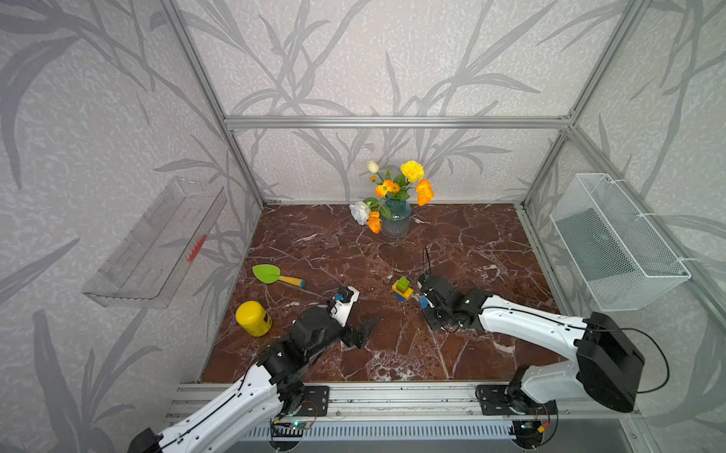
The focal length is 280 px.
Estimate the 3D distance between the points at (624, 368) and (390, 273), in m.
0.669
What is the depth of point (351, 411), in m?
0.739
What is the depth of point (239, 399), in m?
0.508
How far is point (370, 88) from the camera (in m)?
0.901
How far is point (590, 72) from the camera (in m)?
0.855
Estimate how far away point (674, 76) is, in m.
0.651
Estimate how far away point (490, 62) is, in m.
0.841
